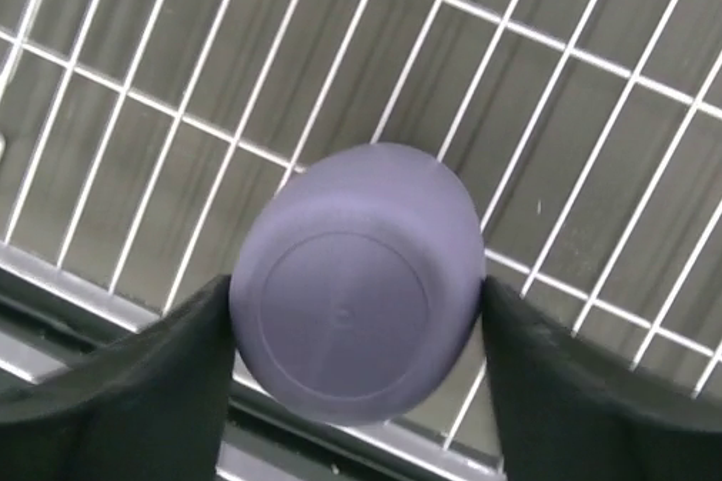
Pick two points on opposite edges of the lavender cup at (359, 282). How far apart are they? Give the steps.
True span ≈ 5.3 cm
Edges: (252, 228), (469, 337)
Span in pixels = √((469 - 252)² + (337 - 228)²) = 243 px
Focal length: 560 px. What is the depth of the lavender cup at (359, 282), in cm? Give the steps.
Distance from the camera = focal length × true span / span in pixels = 560 × 5.3 / 243 = 12.2 cm
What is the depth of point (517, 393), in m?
0.111
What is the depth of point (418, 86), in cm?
26.2
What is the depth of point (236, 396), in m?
0.285
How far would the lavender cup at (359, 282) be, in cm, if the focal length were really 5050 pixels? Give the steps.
Distance from the camera = focal length × true span / span in pixels = 5050 × 5.3 / 243 = 110.1 cm
